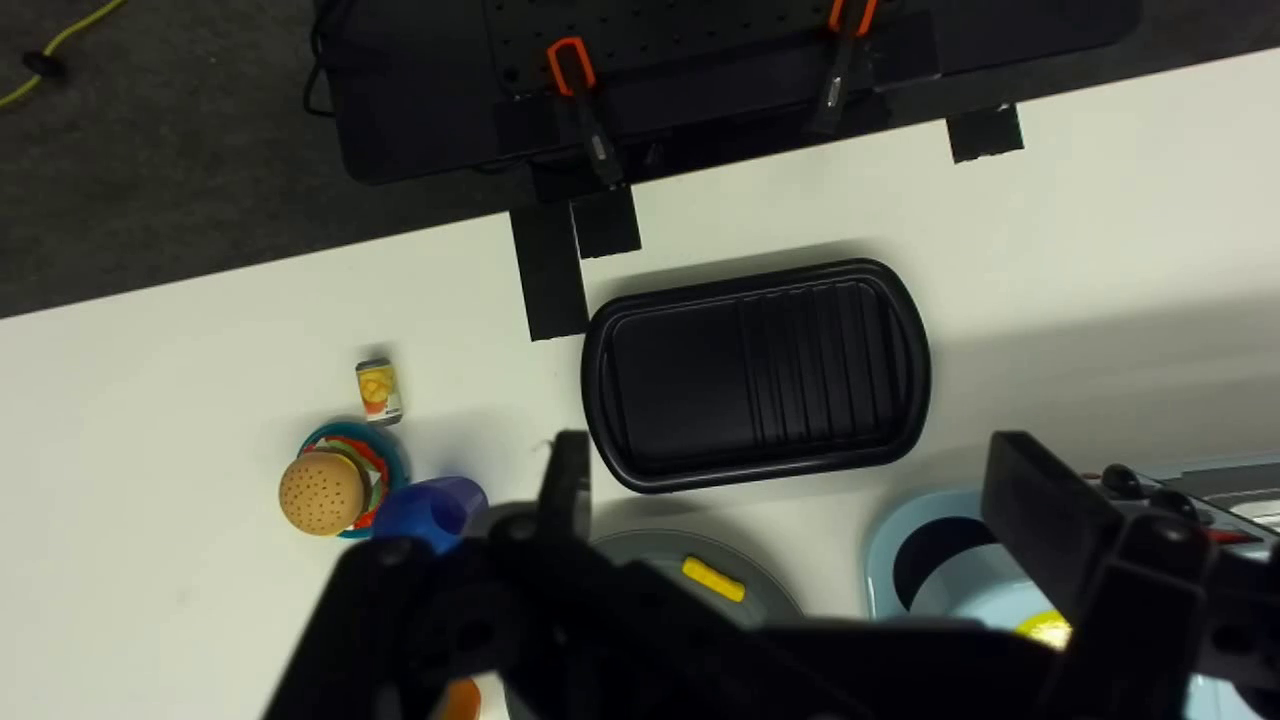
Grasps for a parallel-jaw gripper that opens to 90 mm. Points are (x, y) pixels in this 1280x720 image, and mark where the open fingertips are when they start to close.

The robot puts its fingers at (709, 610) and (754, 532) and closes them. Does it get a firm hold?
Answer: Yes

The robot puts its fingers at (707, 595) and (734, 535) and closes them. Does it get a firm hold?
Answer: Yes

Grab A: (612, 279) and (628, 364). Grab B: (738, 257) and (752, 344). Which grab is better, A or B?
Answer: B

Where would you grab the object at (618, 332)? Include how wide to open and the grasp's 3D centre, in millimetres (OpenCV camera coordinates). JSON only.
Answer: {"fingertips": [[731, 253], [760, 349]], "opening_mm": 78, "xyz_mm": [80, -46, 569]}

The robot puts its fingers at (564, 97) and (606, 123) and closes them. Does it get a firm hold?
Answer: No

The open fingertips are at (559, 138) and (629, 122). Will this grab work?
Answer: Yes

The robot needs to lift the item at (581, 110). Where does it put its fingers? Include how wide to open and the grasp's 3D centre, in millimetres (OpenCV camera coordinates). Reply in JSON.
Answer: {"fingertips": [[562, 120], [608, 100]], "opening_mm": 38, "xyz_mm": [-44, -192, 561]}

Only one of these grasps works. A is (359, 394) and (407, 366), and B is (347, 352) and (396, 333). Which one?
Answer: A

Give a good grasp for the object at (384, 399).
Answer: [[343, 367], [422, 410]]

